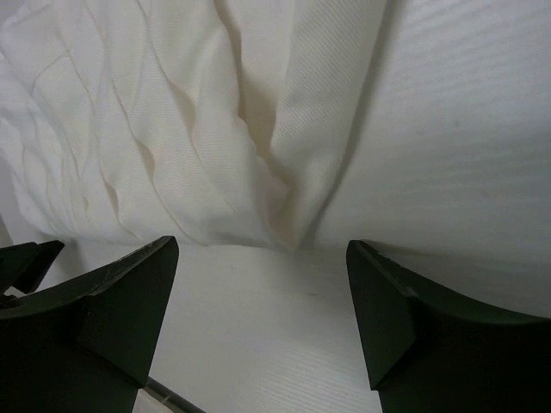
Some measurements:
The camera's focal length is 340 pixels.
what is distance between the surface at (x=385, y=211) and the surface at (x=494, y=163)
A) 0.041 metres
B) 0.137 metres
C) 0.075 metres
A
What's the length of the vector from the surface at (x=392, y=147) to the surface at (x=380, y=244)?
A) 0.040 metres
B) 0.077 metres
A
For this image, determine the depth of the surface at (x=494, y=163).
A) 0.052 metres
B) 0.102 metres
B
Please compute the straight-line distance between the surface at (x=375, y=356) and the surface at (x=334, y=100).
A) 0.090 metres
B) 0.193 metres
A
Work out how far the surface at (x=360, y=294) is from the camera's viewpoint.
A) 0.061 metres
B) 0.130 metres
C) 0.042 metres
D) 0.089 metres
B
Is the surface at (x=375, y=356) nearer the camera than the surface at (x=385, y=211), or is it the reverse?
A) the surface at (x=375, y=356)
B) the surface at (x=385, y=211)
A
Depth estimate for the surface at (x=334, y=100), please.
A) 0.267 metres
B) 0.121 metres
B
